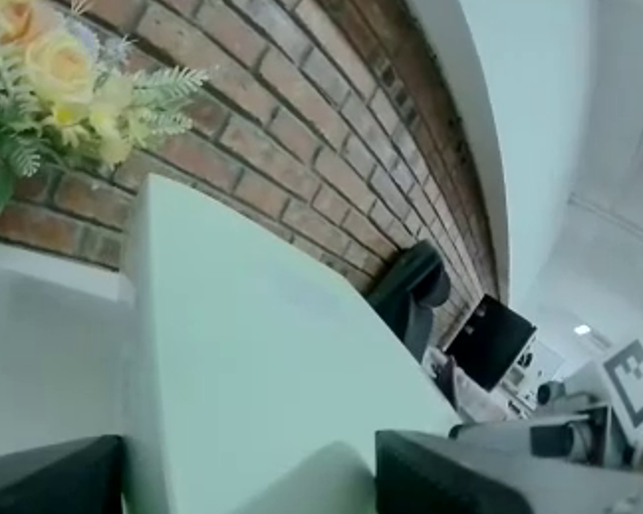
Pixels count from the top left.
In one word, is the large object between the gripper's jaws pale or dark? Pale
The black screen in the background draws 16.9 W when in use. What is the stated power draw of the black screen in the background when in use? 16.9 W
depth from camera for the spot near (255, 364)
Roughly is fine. 0.09 m.
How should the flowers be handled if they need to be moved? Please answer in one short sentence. Support them gently from below and avoid squeezing the petals or leaves.
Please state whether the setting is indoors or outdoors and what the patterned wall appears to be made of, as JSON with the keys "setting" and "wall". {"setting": "indoors", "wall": "brick"}
